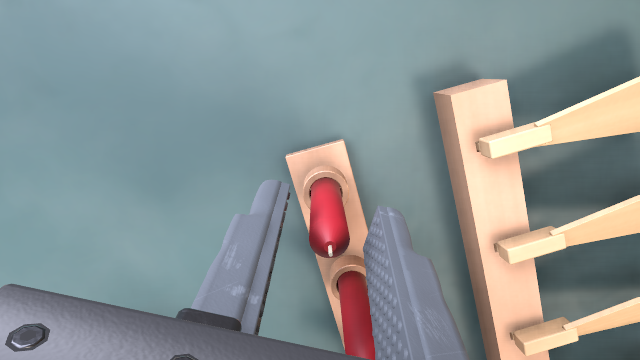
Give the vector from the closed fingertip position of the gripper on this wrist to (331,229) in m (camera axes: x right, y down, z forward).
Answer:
(0.001, 0.002, -0.019)

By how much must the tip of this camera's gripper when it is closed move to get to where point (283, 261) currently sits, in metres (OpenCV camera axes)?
(-0.023, 0.030, 0.065)

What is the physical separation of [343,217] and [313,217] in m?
0.011

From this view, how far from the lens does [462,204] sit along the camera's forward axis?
197 millimetres

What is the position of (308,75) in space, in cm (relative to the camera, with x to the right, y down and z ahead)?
(-0.6, -5.0, 19.2)

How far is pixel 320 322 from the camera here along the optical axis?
22.7 centimetres

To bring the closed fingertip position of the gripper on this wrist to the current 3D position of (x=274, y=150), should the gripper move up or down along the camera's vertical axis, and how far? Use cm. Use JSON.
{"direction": "up", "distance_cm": 2.9}

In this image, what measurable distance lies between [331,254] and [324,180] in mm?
64

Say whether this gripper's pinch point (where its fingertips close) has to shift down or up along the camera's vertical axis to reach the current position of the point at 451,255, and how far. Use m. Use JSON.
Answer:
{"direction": "down", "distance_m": 0.027}

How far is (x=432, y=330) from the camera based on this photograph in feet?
0.303

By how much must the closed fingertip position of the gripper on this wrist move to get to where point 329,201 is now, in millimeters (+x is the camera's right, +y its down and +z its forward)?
(1, -6, 2)

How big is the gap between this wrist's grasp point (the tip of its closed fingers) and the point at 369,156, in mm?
61

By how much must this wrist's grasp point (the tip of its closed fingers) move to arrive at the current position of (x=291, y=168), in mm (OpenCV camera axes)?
(-17, -20, 46)

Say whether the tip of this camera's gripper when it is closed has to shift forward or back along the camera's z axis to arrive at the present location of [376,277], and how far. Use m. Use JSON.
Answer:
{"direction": "back", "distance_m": 0.025}

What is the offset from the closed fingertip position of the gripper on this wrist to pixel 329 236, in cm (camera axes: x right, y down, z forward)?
(0.0, 0.5, -2.1)

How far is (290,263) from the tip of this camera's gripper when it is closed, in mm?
75

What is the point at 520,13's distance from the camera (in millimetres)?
186

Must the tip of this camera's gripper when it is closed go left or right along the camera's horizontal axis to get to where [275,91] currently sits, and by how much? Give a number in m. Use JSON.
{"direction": "left", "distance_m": 0.025}

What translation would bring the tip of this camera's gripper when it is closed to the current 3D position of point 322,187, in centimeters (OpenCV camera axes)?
(-0.2, -1.1, 2.2)
